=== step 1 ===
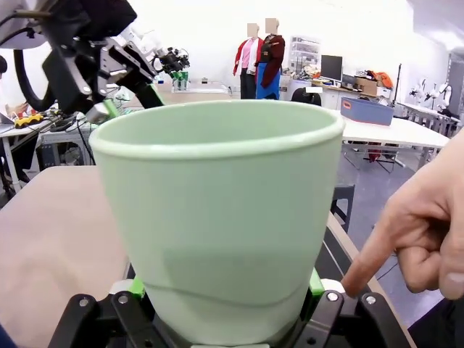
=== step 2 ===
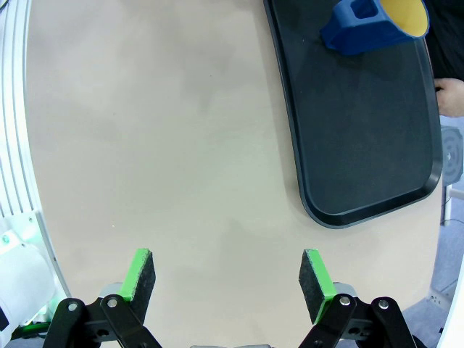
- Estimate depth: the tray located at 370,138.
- 1.0 feet.
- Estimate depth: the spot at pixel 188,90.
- 0.9 feet.
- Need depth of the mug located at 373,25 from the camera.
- 0.6 feet.
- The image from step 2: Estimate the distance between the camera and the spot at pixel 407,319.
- 4.8 feet.
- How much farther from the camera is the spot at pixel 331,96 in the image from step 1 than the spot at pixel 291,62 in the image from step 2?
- 9.8 feet.
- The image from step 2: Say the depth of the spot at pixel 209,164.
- 1.0 feet.
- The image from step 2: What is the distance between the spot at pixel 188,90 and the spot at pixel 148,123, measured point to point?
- 0.2 feet.
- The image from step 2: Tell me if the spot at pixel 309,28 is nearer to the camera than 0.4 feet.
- Nope.
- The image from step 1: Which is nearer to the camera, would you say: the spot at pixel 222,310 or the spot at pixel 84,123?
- The spot at pixel 222,310.
